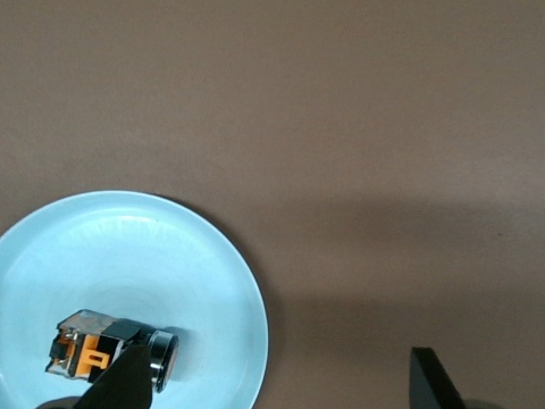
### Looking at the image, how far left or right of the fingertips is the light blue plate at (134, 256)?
10.0cm to the left

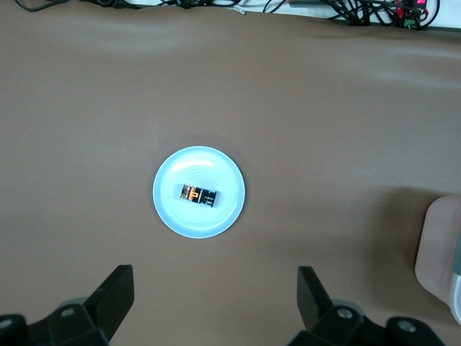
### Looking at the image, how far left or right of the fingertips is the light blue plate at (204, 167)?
4.9cm to the left

